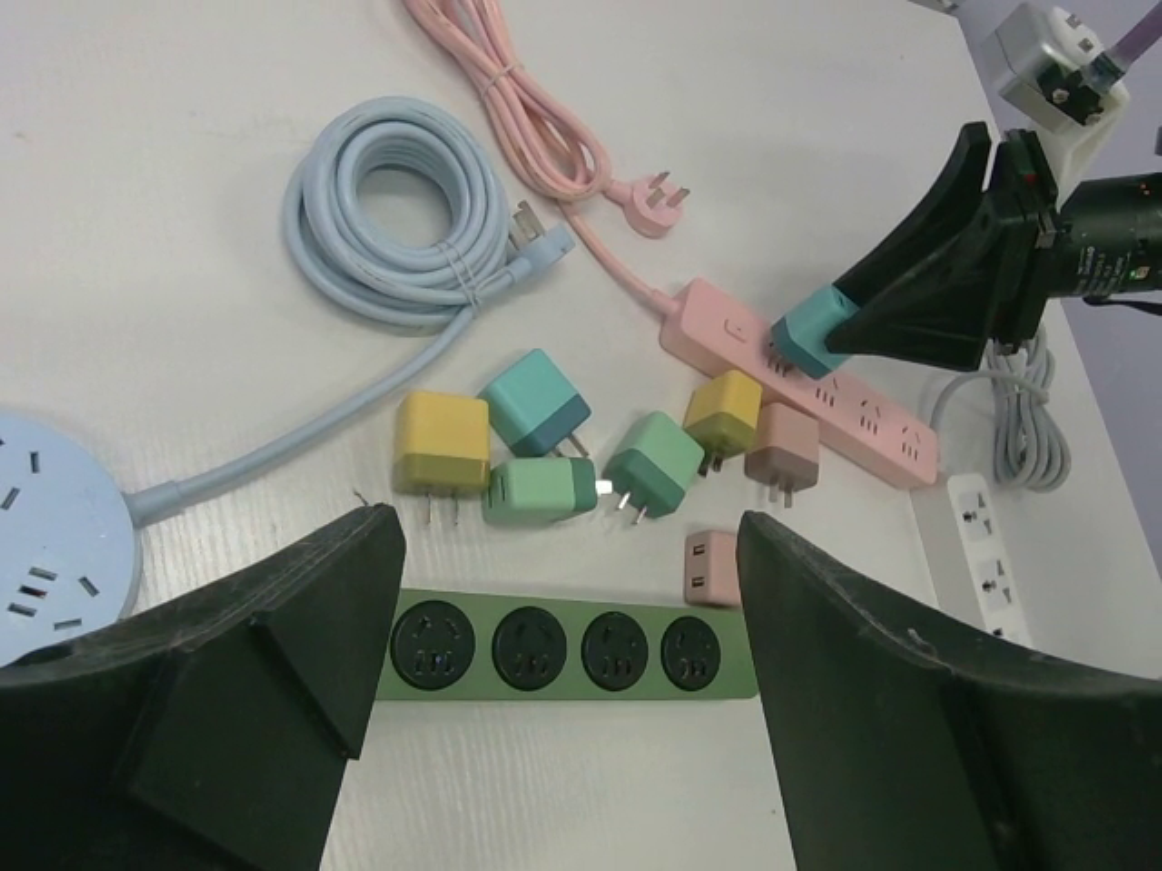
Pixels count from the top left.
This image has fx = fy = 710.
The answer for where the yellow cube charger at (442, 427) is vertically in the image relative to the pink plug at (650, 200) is down.
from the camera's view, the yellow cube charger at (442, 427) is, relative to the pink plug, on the left.
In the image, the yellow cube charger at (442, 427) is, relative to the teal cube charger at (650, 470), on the left.
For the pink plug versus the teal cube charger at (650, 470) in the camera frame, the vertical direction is up.
